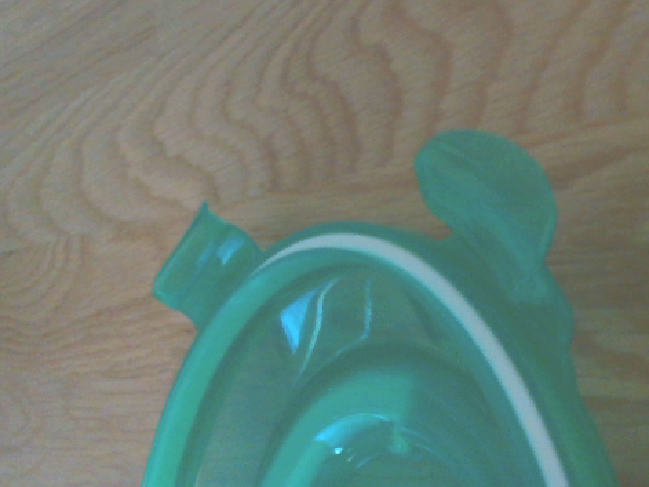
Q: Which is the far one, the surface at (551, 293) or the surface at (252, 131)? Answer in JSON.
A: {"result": "surface at (252, 131)"}
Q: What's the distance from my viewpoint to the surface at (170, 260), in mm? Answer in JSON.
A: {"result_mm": 237}
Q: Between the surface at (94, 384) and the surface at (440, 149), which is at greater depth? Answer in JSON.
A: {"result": "surface at (94, 384)"}
